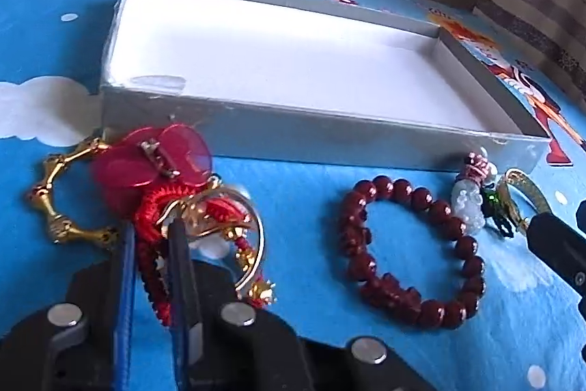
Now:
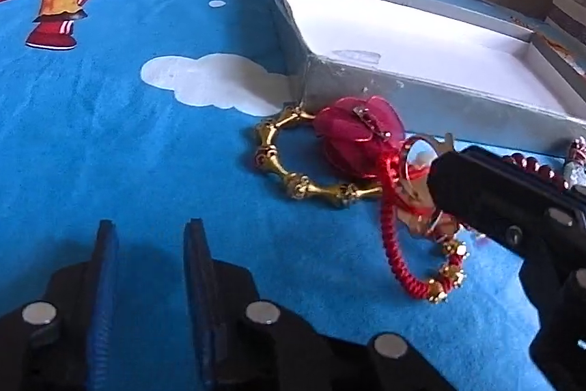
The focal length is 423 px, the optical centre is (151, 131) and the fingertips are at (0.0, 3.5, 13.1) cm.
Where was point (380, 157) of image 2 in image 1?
[150, 201]
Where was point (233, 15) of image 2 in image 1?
[77, 31]
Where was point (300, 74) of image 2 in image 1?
[102, 102]
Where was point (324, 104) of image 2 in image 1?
[120, 136]
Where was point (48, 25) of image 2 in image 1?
out of view
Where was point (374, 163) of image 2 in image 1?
[138, 209]
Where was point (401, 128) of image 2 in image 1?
[208, 160]
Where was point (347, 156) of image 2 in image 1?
[114, 200]
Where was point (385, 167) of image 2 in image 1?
[156, 211]
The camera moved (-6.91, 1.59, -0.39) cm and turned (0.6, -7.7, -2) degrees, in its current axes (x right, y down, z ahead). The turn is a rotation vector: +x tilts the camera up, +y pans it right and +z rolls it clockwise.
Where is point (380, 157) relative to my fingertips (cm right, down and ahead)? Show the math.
In image 1: (150, 201)
Lens distortion: too large to triangulate
Depth: about 14.7 cm
Right of the camera: about 8.9 cm
Down from the camera: about 1.0 cm
From the fingertips = (right, down, depth) - fingertips = (8.9, 1.0, 14.7) - (0.0, 3.5, 13.1) = (8.9, -2.5, 1.6) cm
Would the fingertips close on that exact spot? no
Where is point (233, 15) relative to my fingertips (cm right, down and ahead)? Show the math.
In image 1: (77, 31)
Lens distortion: small
Without the rotation = (77, 31) rotated by (-0.6, 7.7, 2) degrees = (138, 36)
Shift in x = 138 - 233 = -95 px
Pixels from centre = 138 - 151 = -13 px
Depth = (focal length * move right - pixels from centre * move ahead) / shift = (423 * (-6.91) - (-13) * (-0.39)) / (-95) = (-2922.93 - 5.07) / (-95) = -2928 / (-95) = 30.8 cm
Right of the camera: about 6.2 cm
Down from the camera: about -8.8 cm
From the fingertips = (right, down, depth) - fingertips = (6.2, -8.8, 30.8) - (0.0, 3.5, 13.1) = (6.2, -12.3, 17.7) cm
Would the fingertips close on that exact spot? no
